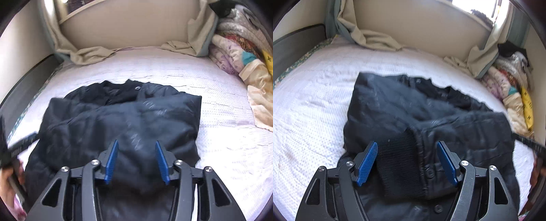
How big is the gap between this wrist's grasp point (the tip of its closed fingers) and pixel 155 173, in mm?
56

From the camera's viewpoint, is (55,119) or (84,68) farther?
(84,68)

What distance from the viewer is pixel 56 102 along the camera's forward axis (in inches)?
11.93

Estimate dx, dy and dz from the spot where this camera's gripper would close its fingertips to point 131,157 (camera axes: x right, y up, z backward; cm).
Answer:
(-0.5, -2.5, -2.0)

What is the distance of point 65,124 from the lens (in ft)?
0.76

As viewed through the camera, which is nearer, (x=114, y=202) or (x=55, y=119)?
(x=114, y=202)

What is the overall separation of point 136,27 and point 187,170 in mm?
878

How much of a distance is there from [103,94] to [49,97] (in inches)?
18.43

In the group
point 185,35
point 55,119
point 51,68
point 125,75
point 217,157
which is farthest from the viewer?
point 51,68

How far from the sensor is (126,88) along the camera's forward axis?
33.8cm

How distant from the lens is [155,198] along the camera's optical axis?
13.1 cm

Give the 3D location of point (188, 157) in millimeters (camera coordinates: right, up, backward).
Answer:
(85, -64, -141)

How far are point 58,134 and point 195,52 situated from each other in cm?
79.6

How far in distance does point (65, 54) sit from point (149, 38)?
2.330ft

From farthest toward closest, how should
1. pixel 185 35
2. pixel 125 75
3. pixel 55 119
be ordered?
1. pixel 185 35
2. pixel 125 75
3. pixel 55 119

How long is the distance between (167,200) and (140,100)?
249 mm

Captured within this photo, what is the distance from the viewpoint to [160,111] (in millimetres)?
181

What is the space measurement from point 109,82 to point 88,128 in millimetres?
256

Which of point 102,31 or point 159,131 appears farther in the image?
point 102,31

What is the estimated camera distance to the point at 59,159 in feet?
0.59

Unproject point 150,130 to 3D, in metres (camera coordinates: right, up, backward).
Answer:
(0.026, -0.023, -0.167)

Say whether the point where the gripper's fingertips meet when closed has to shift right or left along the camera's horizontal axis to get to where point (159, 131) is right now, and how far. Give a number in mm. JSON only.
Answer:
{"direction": "right", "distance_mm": 38}

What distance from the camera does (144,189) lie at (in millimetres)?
132

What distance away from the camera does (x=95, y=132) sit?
0.19 m

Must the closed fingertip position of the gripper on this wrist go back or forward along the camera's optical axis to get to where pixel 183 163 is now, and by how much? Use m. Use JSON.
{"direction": "back", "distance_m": 0.057}

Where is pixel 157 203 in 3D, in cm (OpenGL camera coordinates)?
(3.7, -14.2, -12.5)

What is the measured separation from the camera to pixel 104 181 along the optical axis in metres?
0.06
